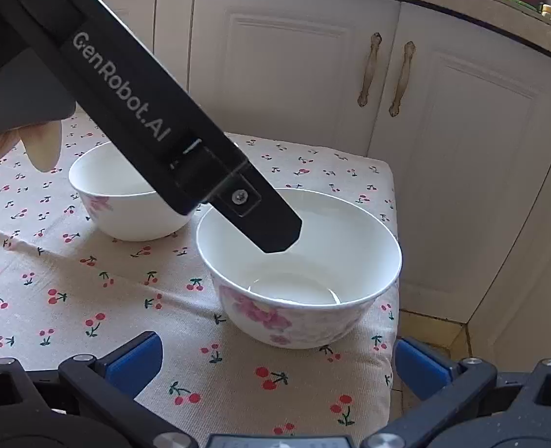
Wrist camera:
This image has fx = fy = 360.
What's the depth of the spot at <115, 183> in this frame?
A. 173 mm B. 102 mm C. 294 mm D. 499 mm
C

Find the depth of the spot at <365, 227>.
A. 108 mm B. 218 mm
B

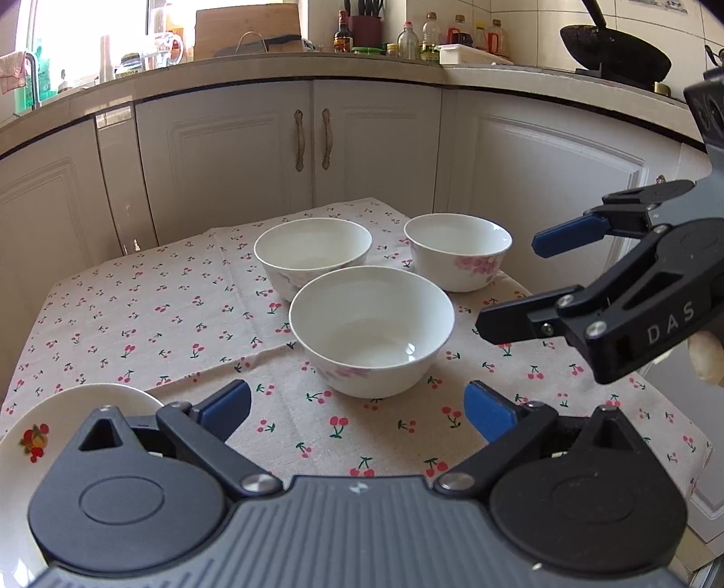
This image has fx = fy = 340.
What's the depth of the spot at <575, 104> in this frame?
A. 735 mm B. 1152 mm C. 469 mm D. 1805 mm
C

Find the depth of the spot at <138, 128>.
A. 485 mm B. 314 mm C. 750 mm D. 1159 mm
A

